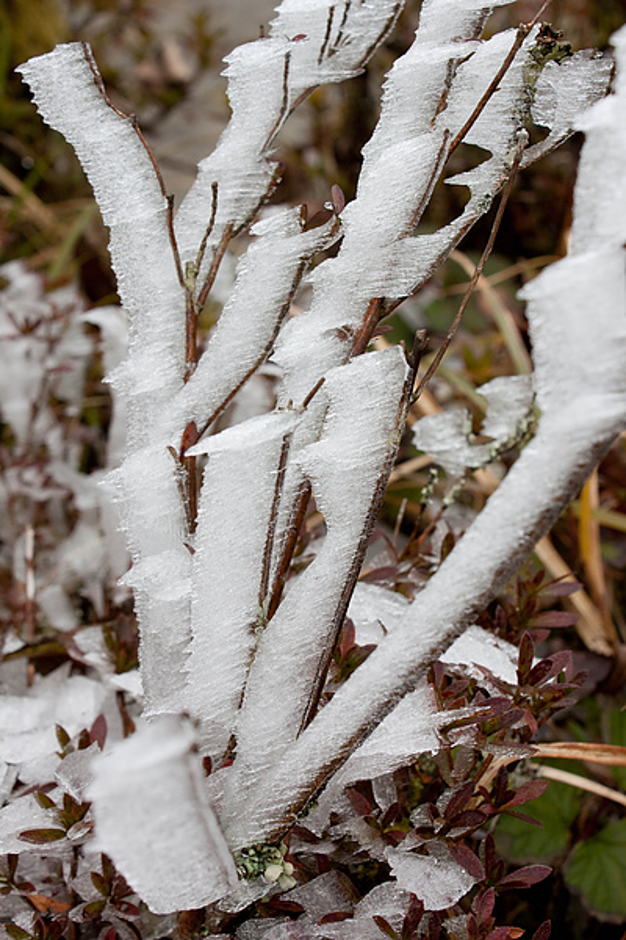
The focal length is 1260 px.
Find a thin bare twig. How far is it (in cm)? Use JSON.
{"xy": [362, 539], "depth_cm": 45.9}
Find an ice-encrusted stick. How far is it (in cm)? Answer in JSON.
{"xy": [330, 569], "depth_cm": 46.2}
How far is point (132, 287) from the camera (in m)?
0.511
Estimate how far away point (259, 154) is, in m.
0.510
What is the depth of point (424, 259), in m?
0.464
